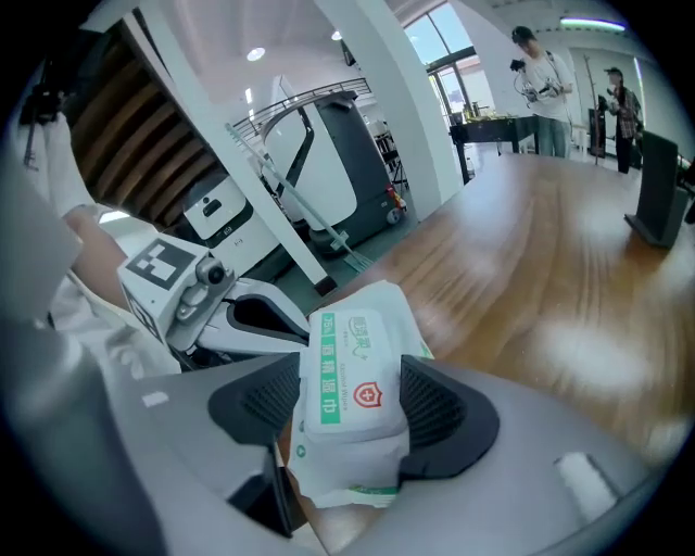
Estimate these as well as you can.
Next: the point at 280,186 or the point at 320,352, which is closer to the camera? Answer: The point at 320,352.
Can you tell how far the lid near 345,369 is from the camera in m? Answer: 0.094 m.
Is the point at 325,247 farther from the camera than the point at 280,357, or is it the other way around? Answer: The point at 325,247.
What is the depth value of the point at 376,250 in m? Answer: 1.119 m.
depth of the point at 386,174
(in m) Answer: 1.035 m.
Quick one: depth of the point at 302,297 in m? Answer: 1.046 m.
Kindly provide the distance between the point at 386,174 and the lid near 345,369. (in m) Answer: 1.239 m.
